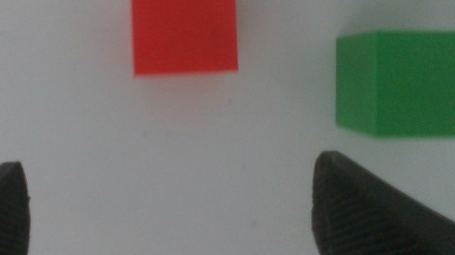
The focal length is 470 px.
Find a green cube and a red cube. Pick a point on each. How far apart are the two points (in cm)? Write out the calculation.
Green cube: pixel (407, 82), depth ≈ 22.0 cm
Red cube: pixel (185, 20), depth ≈ 21.9 cm
Gap in the image plane ≈ 10.8 cm
Depth gap = 22.0 - 21.9 = 0.1 cm
Straight-line distance = √(gap in the image plane² + depth gap²) = √(10.8² + 0.1²) = 10.8 cm
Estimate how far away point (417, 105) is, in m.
0.220
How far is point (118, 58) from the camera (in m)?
0.275
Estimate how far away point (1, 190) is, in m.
0.100
